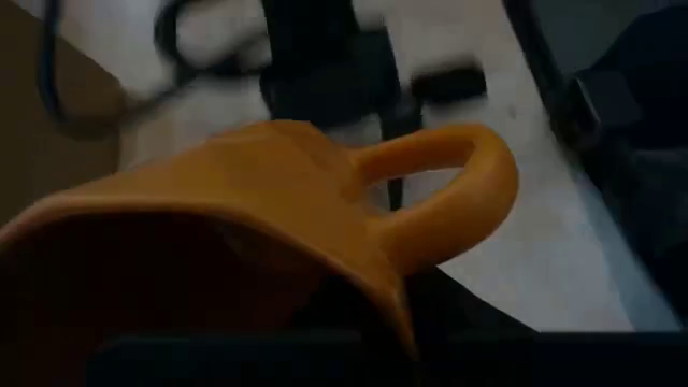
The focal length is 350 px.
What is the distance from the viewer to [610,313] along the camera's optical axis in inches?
8.79

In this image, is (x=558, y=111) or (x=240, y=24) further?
(x=240, y=24)

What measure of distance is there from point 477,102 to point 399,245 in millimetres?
256

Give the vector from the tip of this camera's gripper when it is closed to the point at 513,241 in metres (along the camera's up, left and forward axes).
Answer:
(-0.013, -0.110, 0.141)

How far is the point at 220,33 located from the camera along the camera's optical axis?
1.281 feet

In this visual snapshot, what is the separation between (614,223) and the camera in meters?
0.24

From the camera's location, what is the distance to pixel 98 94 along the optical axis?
1.160 feet

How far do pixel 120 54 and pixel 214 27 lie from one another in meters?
0.13

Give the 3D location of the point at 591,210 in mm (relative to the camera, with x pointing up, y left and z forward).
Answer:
(-9, -175, 247)

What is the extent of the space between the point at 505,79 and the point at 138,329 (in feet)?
1.02

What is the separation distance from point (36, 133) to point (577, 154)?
428 mm

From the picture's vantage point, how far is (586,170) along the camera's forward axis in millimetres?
256

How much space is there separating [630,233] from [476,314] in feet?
0.80

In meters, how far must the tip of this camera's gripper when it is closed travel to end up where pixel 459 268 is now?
0.16

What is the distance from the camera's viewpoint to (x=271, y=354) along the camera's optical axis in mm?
34

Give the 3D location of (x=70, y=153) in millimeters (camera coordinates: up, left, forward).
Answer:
(39, 248, 308)

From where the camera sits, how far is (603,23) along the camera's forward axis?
292 mm

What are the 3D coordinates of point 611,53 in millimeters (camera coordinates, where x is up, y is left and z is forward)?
(116, -214, 279)

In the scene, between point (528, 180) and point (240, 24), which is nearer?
point (528, 180)

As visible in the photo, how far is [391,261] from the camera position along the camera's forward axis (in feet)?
0.25

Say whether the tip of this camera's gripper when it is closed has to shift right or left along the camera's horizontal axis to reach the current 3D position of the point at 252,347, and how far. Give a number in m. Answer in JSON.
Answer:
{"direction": "left", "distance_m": 0.019}

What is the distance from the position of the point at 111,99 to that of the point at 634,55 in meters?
0.49

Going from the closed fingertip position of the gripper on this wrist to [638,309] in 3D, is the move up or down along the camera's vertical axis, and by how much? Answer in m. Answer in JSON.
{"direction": "down", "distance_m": 0.053}

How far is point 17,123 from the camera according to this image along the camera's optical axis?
266 millimetres
